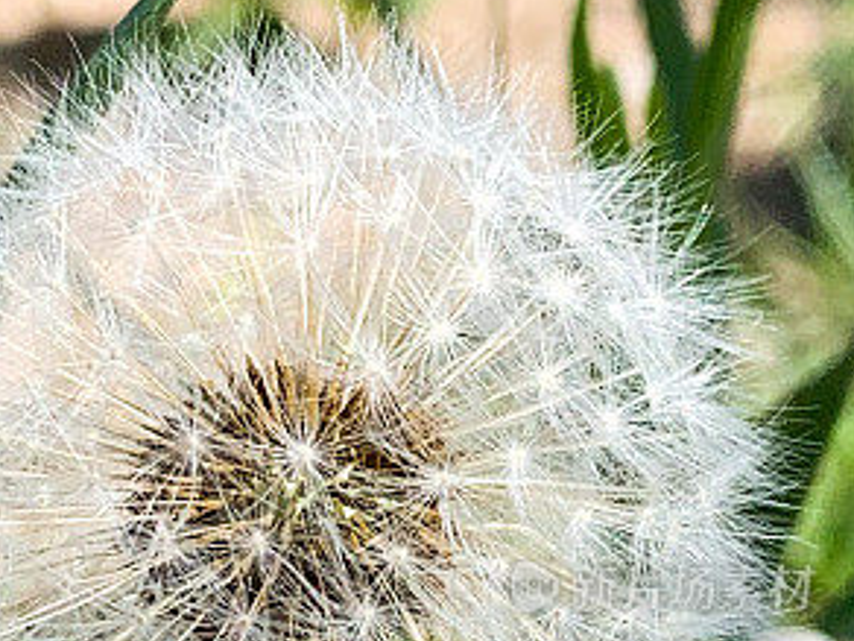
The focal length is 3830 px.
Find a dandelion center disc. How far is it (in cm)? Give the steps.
Location: (288, 507)
Edge pixels: (130, 525), (434, 487)
Size in pixels = √((434 − 130)² + (525 − 487)²) = 306 px
Real size ≈ 1.5 cm
Distance = focal length × real size ÷ size in pixels = 3830 × 1.5 ÷ 306 = 18.8 cm
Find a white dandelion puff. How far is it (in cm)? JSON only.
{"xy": [279, 513], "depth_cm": 19.1}
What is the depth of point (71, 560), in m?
0.191
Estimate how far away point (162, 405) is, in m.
0.195
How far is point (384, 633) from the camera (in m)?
0.189
